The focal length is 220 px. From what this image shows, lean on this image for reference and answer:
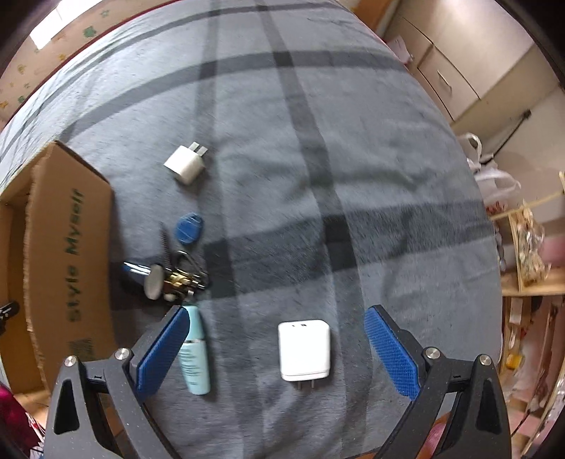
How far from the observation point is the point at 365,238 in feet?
0.65

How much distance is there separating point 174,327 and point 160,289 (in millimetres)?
114

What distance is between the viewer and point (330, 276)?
19.2 cm

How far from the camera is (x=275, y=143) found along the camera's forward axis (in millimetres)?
215

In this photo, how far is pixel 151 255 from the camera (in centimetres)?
19.7

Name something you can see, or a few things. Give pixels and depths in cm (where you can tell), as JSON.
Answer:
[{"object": "cabinet", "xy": [459, 70]}, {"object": "blue tag", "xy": [189, 227], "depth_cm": 19.9}, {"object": "light blue tube", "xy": [194, 356], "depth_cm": 16.5}, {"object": "large white charger", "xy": [305, 349], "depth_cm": 16.6}, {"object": "small white plug", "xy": [185, 164], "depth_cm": 19.3}]

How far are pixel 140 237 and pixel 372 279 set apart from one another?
240 millimetres

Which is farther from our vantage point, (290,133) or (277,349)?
(290,133)

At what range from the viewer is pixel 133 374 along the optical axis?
5.5 cm

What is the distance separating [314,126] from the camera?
8.69 inches

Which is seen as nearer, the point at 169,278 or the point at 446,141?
the point at 169,278

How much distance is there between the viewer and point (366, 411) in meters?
0.17

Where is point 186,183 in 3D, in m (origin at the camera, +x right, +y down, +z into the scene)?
(-0.096, -0.064, 0.207)

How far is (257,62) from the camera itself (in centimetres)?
24.3

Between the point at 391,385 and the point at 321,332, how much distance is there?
112 millimetres

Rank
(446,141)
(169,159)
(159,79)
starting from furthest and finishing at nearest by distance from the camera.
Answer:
1. (159,79)
2. (446,141)
3. (169,159)

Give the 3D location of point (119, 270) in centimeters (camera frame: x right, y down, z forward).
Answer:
(-17.5, 2.9, 19.2)

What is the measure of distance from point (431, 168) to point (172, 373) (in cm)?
37.5
